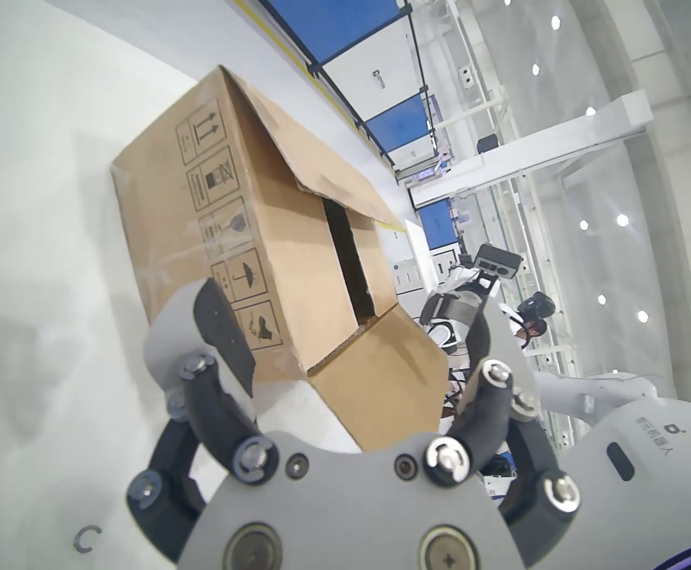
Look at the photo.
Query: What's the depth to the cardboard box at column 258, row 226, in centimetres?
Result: 18.2 centimetres
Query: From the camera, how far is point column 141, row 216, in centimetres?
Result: 23.1 centimetres
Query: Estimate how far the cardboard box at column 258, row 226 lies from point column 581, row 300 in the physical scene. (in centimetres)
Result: 708.8 centimetres
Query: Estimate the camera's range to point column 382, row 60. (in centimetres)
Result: 268.1 centimetres
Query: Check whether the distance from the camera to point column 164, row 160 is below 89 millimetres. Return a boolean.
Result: False
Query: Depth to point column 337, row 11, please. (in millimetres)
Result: 2041 millimetres
